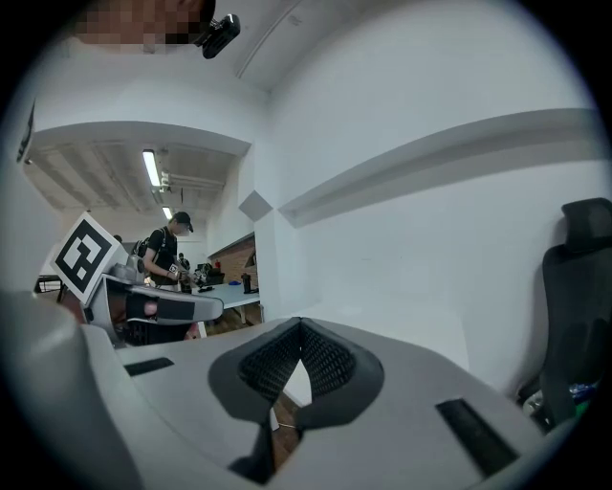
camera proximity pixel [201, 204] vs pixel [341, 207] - Pixel [341, 207]
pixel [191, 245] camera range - 472 centimeters
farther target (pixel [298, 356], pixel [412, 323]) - Pixel [412, 323]
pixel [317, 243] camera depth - 101 centimeters
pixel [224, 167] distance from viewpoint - 273 centimeters
